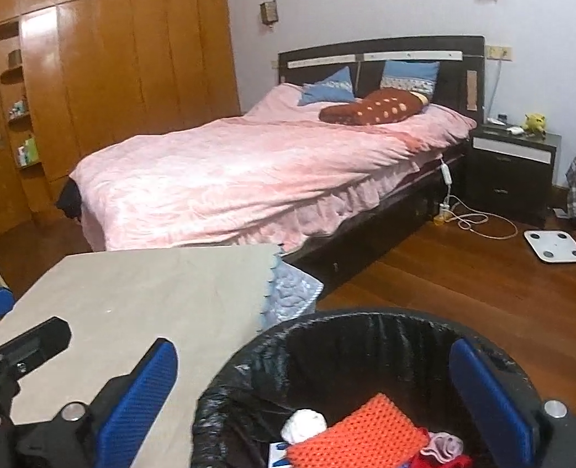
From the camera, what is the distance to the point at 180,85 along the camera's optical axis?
3335 mm

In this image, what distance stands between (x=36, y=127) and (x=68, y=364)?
3132mm

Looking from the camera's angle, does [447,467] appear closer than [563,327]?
Yes

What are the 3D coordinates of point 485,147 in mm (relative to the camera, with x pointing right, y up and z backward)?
(1058, 479, -1568)

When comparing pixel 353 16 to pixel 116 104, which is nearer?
pixel 353 16

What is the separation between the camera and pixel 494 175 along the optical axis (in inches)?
62.63

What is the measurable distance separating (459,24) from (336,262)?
5.826 ft

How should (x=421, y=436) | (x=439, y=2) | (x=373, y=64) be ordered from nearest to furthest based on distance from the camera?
(x=421, y=436) < (x=439, y=2) < (x=373, y=64)

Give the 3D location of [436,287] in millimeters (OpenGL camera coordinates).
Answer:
(576, -209, -1226)

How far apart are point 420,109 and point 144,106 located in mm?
2720

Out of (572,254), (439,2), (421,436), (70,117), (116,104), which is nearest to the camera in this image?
(421,436)

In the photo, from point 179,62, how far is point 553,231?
3679 millimetres

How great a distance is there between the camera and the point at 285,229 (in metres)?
1.090

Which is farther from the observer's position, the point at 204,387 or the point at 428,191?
the point at 428,191

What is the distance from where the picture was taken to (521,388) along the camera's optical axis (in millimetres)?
77

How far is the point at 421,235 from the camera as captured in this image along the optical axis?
1.589 m

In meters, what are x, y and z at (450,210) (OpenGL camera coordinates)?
(0.892, 0.132, -1.720)

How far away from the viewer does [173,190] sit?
97.5cm

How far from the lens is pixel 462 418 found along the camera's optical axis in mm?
326

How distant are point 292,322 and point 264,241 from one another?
2.081 feet

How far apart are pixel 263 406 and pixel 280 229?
29.80 inches

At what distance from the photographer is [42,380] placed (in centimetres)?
37.5

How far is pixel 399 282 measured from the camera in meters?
1.298
